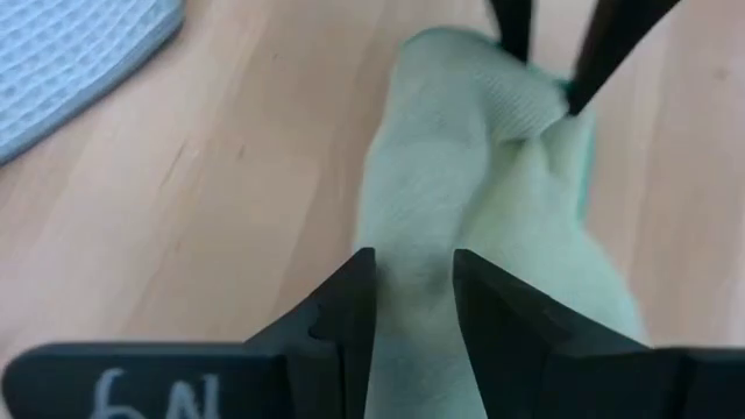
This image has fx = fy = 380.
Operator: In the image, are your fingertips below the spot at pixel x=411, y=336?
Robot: no
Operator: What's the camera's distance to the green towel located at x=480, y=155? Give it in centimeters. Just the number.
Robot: 13.8
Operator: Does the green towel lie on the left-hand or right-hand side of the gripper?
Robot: right
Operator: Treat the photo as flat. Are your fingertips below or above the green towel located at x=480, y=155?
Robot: below
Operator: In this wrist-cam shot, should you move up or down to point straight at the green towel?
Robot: up
